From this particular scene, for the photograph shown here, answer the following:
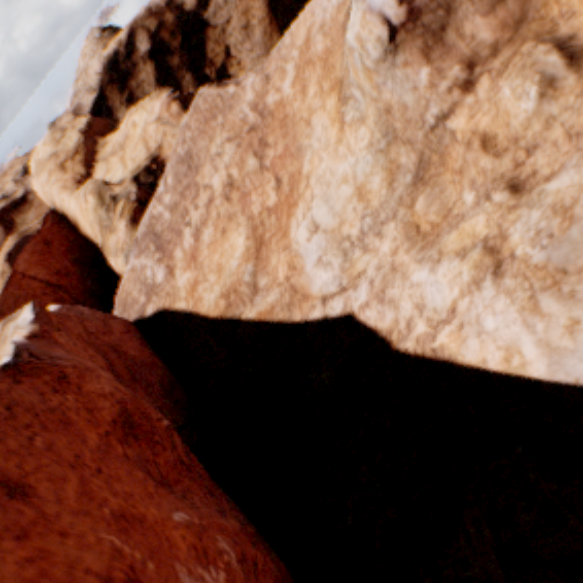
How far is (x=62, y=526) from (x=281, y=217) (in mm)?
15341

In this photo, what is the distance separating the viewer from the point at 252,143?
75.3 feet

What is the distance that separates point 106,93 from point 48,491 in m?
45.6

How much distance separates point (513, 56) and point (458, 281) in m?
5.31

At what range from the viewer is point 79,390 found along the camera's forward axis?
11.6 m

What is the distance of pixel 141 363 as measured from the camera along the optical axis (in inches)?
847

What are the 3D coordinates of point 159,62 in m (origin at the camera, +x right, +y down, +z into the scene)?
(-8.63, -14.66, 48.94)

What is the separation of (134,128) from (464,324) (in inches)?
1131

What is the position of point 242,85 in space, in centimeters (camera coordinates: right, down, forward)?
(-155, -656, 2395)

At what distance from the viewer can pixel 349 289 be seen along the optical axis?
18314mm

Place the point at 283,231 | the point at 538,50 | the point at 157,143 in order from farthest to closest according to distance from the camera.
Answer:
1. the point at 157,143
2. the point at 283,231
3. the point at 538,50

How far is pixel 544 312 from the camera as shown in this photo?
12262 millimetres

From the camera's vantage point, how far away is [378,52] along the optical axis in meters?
17.6

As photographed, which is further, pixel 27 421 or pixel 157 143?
pixel 157 143

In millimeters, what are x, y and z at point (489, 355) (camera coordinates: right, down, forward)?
(3939, 1315, 12842)

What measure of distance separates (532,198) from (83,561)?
1136 cm

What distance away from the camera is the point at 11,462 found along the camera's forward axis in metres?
7.77

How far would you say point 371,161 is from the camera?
18.4 meters

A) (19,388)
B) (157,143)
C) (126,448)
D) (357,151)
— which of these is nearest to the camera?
(19,388)

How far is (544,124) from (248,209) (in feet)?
34.0

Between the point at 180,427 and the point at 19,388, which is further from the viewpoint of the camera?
the point at 180,427

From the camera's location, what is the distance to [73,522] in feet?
23.7
